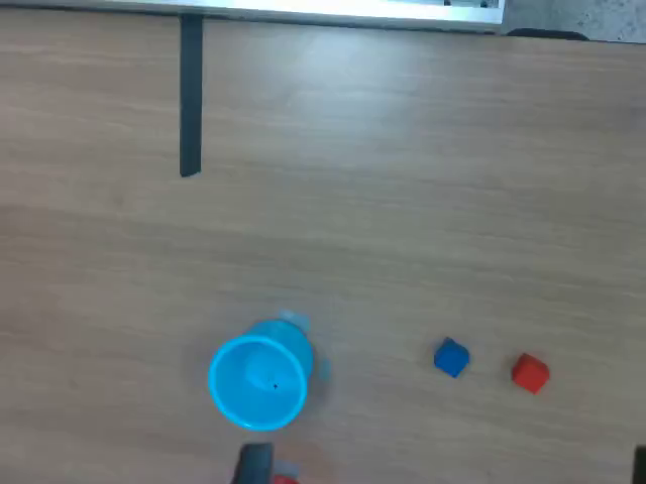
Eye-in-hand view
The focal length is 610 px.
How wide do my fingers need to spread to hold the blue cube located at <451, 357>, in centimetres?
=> 3.2 centimetres
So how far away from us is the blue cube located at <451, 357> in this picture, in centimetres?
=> 60.7 centimetres
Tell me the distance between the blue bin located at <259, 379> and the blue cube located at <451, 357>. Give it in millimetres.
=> 211 millimetres
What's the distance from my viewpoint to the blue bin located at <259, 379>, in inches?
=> 26.6 inches
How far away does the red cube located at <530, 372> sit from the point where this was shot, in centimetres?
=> 59.5 centimetres
